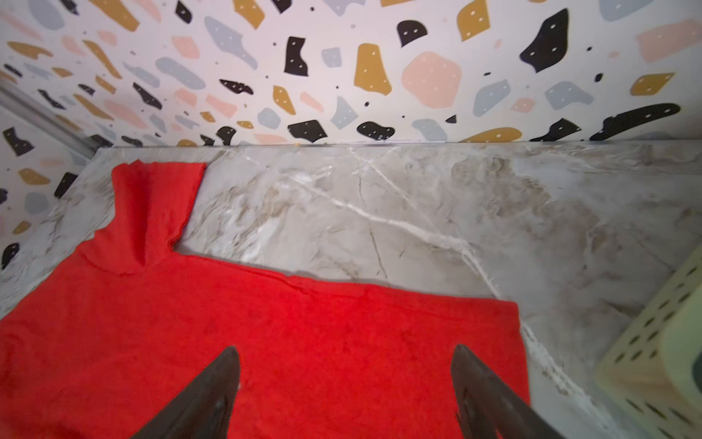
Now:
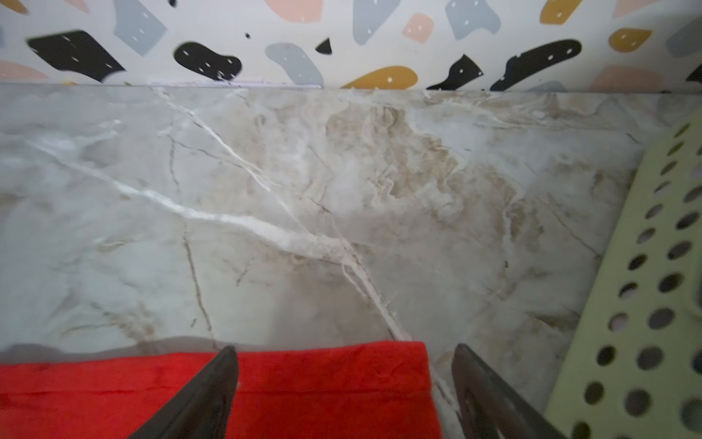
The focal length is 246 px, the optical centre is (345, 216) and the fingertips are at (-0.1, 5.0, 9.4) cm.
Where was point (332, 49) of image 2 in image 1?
[457, 120]
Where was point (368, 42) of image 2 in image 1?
[483, 115]
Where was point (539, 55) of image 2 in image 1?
[635, 115]
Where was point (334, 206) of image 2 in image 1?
[457, 220]
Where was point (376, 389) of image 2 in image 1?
[483, 322]
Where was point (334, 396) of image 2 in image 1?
[458, 321]
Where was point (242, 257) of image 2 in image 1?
[401, 243]
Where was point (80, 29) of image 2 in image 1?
[315, 119]
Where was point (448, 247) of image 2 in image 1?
[538, 251]
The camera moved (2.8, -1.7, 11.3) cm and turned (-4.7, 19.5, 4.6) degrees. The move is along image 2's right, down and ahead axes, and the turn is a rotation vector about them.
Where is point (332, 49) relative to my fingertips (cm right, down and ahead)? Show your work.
In image 1: (457, 120)
Lens distortion: small
Without the rotation = (457, 120) rotated by (4.7, -19.5, -4.6) degrees = (360, 100)
Shift in y = 100 - 49 = 51 px
Pixels from centre = 100 - 216 = -116 px
Depth = (focal length × move down - pixels from centre × move ahead) / shift = (246 × (-1.7) - (-116) × 11.3) / 51 = (-418.2 - (-1310.8)) / 51 = 892.6 / 51 = 17.5 cm
Right of the camera ≈ -1.0 cm
Down from the camera ≈ -11.1 cm
From the fingertips = (right, down, depth) - fingertips = (-1.0, -11.1, 17.5) - (-0.1, 5.0, 9.4) = (-0.9, -16.1, 8.1) cm
Between the fingers? no
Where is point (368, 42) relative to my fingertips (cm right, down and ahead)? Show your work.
In image 1: (483, 115)
Lens distortion: small
Without the rotation = (483, 115) rotated by (4.7, -19.5, -4.6) degrees = (382, 97)
Shift in y = 97 - 42 = 55 px
Pixels from centre = 97 - 216 = -119 px
Depth = (focal length × move down - pixels from centre × move ahead) / shift = (246 × (-1.7) - (-119) × 11.3) / 55 = (-418.2 - (-1344.7)) / 55 = 926.5 / 55 = 16.8 cm
Right of the camera ≈ 1.5 cm
Down from the camera ≈ -11.2 cm
From the fingertips = (right, down, depth) - fingertips = (1.5, -11.2, 16.8) - (-0.1, 5.0, 9.4) = (1.6, -16.2, 7.4) cm
Between the fingers? no
